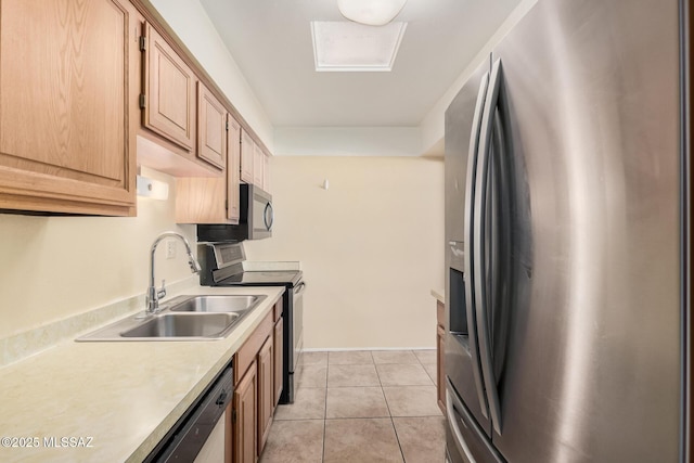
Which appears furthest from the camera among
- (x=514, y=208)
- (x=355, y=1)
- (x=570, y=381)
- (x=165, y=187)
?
(x=165, y=187)

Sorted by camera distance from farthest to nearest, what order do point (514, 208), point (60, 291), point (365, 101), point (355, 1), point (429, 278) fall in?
point (429, 278), point (365, 101), point (355, 1), point (60, 291), point (514, 208)

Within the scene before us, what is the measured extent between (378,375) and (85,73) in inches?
115

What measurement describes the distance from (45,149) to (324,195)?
2.95 meters

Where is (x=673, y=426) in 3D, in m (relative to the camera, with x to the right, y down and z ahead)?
(0.41, 0.25, 0.43)

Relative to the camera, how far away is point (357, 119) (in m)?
3.50

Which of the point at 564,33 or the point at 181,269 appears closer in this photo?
the point at 564,33

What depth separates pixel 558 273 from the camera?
0.60 meters

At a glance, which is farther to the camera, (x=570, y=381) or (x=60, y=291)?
(x=60, y=291)

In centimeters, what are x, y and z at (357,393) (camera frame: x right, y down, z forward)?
(8, 129, 271)

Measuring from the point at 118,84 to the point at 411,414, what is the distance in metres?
2.49

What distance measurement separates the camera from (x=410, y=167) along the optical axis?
373 cm

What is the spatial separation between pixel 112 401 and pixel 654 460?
103cm

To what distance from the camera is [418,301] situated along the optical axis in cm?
373

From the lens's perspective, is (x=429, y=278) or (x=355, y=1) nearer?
(x=355, y=1)

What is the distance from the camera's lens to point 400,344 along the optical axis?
3.72 metres

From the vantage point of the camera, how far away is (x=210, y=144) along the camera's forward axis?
6.25 ft

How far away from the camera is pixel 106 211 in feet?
3.42

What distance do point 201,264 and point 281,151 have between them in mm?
1640

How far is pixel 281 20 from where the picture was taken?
74.0 inches

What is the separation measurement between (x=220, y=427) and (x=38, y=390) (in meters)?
0.54

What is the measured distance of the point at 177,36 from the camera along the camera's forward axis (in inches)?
57.3

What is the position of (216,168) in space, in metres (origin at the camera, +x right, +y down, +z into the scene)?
(-0.77, -0.37, 2.01)
